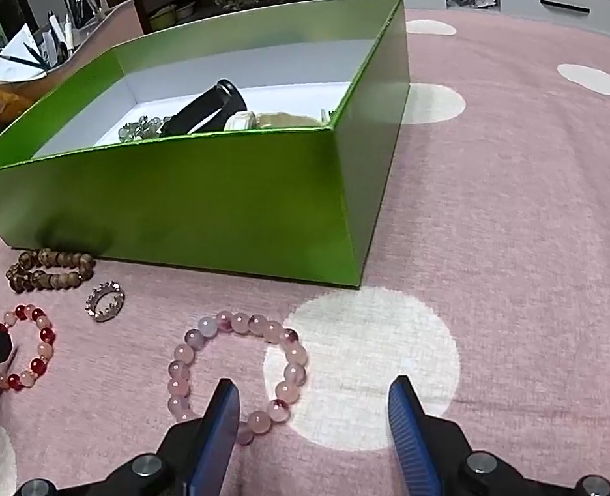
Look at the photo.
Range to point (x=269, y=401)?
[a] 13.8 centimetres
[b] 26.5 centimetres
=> a
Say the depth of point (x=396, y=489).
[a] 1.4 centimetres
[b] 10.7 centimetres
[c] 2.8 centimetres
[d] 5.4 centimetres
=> b
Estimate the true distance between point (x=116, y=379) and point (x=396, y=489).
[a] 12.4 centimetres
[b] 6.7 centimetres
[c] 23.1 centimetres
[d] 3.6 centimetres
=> a
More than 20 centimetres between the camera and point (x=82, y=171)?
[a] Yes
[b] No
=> b
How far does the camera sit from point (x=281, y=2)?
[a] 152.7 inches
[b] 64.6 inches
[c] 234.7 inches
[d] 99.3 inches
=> b
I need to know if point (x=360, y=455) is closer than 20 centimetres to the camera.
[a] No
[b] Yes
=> b
